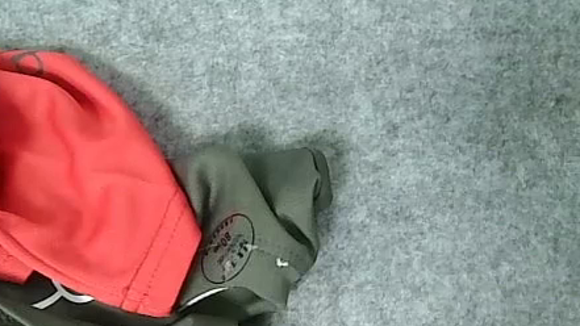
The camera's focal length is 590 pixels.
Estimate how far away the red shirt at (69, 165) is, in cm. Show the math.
Real span ≈ 9.6 cm
Opposite edges: (69, 57), (69, 285)
Apparent span = 285 − 57 = 228 px
Distance = focal length × real span ÷ apparent span = 590 × 9.6 ÷ 228 = 24.8 cm
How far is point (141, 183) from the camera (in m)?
0.24
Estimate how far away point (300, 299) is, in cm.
26.3
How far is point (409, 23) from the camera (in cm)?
25.5
